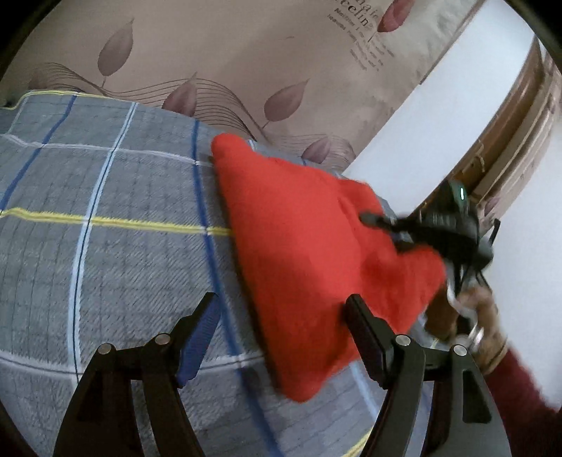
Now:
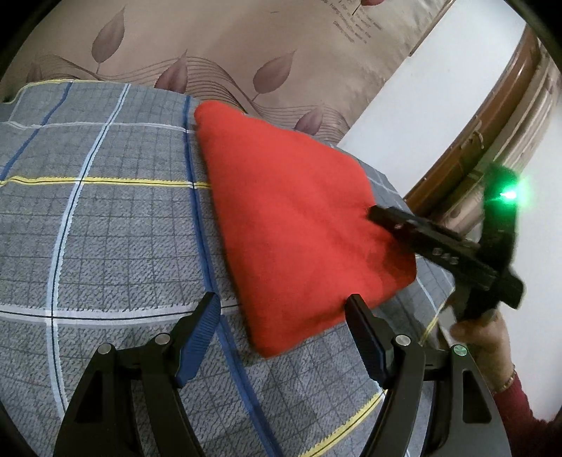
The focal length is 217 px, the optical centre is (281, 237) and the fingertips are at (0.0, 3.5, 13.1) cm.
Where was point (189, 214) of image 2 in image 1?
[205, 265]
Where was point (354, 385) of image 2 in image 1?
[354, 419]
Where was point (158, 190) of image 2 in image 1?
[172, 236]
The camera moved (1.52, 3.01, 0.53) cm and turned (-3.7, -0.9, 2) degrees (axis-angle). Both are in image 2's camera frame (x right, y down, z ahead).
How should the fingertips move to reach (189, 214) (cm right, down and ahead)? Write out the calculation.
In image 1: (205, 265)
Lens distortion: too large to triangulate
Estimated depth ≈ 15.5 cm
Right of the camera ≈ -7.0 cm
Down from the camera ≈ -1.8 cm
From the fingertips = (right, down, depth) - fingertips = (-7.0, -1.8, 15.5) - (0.0, 3.5, 13.1) = (-7.0, -5.3, 2.4) cm
If I closed now, would that point be between the fingertips? no
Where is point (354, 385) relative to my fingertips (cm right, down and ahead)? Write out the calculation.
In image 1: (354, 419)
Lens distortion: too large to triangulate
Estimated depth ≈ 12.7 cm
Right of the camera ≈ 5.4 cm
Down from the camera ≈ 11.0 cm
From the fingertips = (right, down, depth) - fingertips = (5.4, 11.0, 12.7) - (0.0, 3.5, 13.1) = (5.4, 7.5, -0.4) cm
If I closed now, would that point be between the fingertips? no
